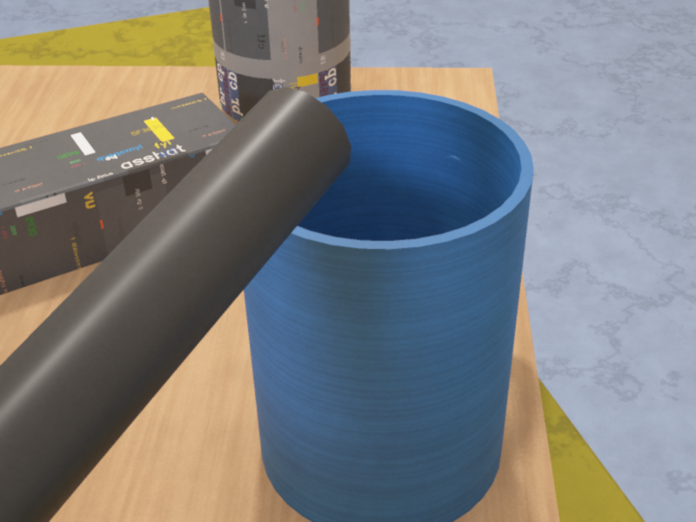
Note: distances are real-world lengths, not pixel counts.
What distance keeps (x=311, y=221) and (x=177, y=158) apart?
0.107 m

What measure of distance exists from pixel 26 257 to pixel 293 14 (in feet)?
0.511

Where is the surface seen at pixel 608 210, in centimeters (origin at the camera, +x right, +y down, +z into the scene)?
(46.8, -9.0, 172.7)

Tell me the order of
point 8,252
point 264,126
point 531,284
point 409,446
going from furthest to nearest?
point 531,284
point 8,252
point 409,446
point 264,126

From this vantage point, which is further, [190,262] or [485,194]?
[485,194]

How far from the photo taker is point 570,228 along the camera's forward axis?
66.41 inches

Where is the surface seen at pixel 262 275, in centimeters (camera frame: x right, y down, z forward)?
(-2.1, 0.4, 23.7)

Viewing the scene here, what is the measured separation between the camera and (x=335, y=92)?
1.500ft

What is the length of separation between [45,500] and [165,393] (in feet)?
0.608

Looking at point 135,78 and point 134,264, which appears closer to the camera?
point 134,264

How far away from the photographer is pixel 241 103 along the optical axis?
0.454 meters

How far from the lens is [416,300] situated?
223mm

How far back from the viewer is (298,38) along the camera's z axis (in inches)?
16.91

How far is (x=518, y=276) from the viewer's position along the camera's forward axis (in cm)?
24.7

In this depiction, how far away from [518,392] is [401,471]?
0.253 ft

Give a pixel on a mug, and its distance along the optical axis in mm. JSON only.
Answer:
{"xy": [395, 318], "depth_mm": 226}

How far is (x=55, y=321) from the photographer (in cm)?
15.2

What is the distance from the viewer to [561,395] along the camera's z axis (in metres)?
1.364
